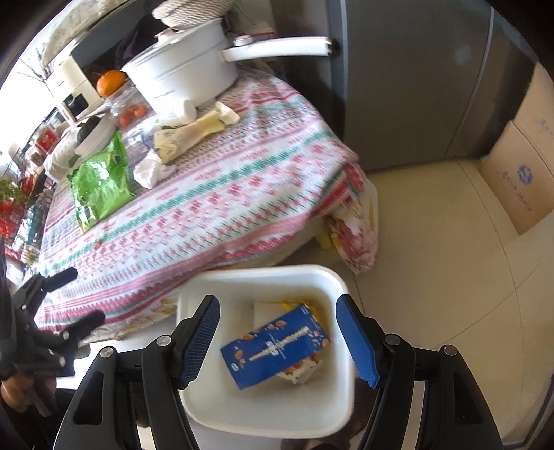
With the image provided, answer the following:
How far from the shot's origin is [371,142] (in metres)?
0.440

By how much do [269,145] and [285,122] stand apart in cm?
5.3

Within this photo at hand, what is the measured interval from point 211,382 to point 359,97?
0.572 metres

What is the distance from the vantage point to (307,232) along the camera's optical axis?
1.170 feet

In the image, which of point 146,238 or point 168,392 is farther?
point 146,238

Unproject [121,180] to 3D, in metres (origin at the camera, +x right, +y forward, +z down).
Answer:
(-0.271, 0.283, -0.108)

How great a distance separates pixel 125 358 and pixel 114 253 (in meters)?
0.285

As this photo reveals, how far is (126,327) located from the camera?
0.902ft

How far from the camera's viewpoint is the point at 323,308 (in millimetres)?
372

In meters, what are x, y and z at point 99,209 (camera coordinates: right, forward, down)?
(-0.335, 0.292, -0.063)

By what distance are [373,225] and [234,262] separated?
0.254m

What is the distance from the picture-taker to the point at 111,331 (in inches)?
10.90

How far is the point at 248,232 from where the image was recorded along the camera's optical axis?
231 millimetres

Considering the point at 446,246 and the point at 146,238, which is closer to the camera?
the point at 146,238

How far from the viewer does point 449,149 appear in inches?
19.08

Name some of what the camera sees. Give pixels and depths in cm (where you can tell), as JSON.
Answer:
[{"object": "white pot", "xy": [180, 76], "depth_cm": 27.2}, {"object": "grey cabinet", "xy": [409, 76]}, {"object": "blue carton", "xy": [274, 346], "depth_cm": 33.8}, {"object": "flowered bag", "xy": [357, 239], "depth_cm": 32.7}, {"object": "patterned tablecloth", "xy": [225, 194], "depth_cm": 25.5}, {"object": "white trash bin", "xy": [341, 287], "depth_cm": 24.0}]

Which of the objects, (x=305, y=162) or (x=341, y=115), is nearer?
(x=305, y=162)

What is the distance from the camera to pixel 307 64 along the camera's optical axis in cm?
41.6
